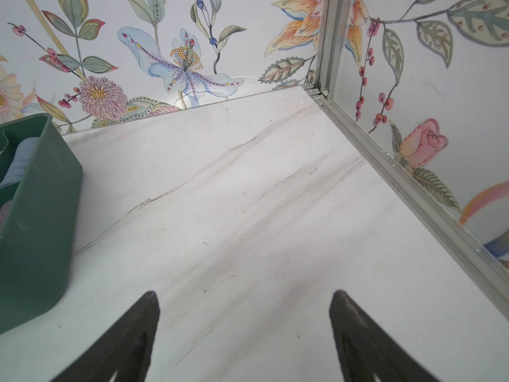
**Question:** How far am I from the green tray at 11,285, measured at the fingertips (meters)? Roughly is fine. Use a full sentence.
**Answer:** From the fingertips, the distance to the green tray at 11,285 comes to 0.19 meters.

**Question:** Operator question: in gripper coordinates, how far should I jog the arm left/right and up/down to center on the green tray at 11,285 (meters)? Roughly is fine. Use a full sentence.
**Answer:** To line the gripper up with the green tray at 11,285 in its own frame, it should move 0.17 meters left and 0.05 meters down.

